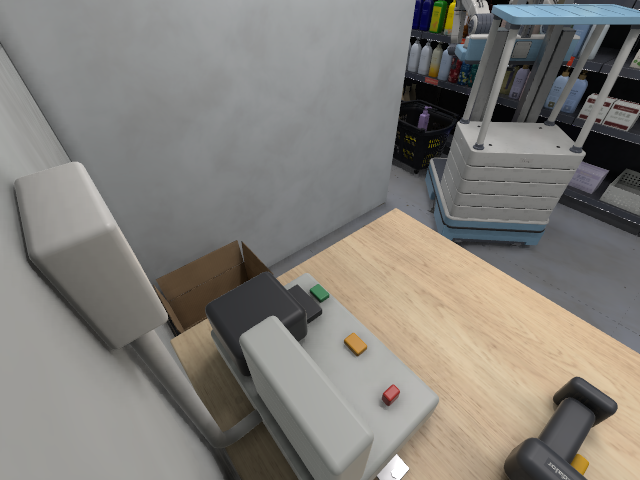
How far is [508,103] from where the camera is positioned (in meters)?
2.191

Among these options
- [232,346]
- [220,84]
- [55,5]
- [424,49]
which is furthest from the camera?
[424,49]

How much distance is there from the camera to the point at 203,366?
53.4 centimetres

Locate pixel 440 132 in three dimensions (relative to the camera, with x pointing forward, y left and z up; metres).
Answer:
(2.268, -0.845, 0.754)

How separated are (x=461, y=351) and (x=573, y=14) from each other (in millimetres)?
1443

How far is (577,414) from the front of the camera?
426 millimetres

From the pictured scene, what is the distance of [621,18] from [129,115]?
174.6cm

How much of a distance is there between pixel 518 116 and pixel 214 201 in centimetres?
168.6

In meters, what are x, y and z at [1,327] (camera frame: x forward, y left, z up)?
(0.087, 0.086, -0.024)

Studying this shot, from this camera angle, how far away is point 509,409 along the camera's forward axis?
477 millimetres

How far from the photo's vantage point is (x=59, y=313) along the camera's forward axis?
138mm

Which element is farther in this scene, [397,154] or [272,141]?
[397,154]

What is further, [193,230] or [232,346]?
[193,230]

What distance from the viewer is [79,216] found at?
15.0 cm

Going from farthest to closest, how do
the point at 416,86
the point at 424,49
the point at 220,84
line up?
the point at 416,86 → the point at 424,49 → the point at 220,84

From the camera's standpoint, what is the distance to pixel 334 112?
5.093ft

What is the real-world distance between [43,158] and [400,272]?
0.598 meters

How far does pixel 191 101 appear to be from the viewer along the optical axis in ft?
3.657

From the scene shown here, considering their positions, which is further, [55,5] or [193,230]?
[193,230]

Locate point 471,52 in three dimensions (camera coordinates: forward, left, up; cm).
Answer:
(167.1, -78.3, 96.9)

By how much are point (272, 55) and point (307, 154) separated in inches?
18.71

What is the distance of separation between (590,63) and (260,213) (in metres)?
1.981

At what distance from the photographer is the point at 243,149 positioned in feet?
4.404
